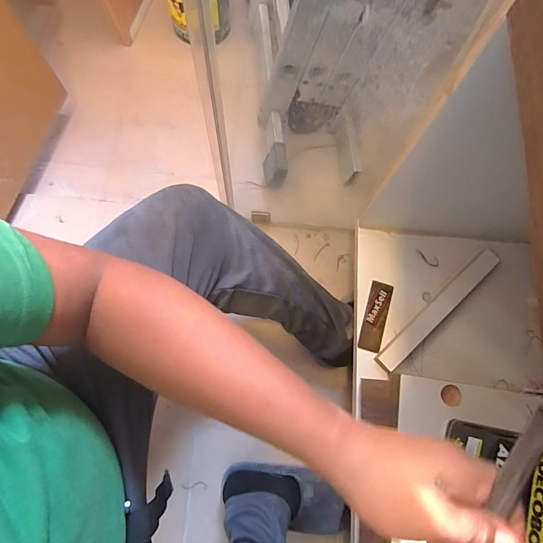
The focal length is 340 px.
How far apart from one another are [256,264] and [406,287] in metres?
0.314

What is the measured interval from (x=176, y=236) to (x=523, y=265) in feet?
2.110

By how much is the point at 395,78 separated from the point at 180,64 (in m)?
0.772

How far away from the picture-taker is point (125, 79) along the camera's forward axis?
0.977 m

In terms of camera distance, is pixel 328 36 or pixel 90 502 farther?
pixel 328 36

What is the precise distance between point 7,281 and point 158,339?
0.330 ft

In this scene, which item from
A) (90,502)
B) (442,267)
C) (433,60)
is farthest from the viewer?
(442,267)

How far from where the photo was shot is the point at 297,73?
745mm

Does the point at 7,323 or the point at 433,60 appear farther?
the point at 433,60

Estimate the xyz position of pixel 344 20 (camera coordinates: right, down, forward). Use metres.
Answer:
(0.131, -0.448, 0.645)

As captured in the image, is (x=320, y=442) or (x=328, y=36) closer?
(x=320, y=442)

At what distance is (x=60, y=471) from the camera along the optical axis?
24.5 centimetres

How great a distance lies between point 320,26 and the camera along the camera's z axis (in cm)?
65.6

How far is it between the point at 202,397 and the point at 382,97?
42.5cm

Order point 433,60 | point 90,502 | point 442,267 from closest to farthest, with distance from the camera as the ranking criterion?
point 90,502 → point 433,60 → point 442,267

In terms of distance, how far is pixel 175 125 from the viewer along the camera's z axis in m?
0.923

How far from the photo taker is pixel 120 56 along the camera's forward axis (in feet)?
3.260

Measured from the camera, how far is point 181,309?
268 millimetres

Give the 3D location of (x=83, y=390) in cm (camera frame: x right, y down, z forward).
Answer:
(-20.7, 13.1, 35.8)

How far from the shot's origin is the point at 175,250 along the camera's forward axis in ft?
1.451

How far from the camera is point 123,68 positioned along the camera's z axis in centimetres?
98.8

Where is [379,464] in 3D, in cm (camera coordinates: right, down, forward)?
(6.9, 12.4, 20.7)

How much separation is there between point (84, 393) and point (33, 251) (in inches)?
7.82
